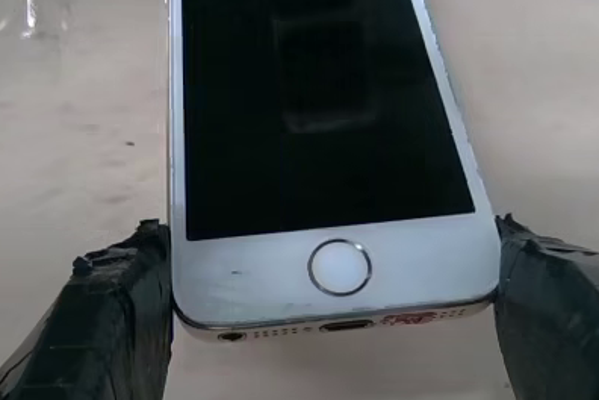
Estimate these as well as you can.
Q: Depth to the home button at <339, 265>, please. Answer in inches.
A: 3.8in
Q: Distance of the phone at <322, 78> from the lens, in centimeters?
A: 11.8cm
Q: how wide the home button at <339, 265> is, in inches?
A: 0.4in
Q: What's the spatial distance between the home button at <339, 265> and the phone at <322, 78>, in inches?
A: 1.6in
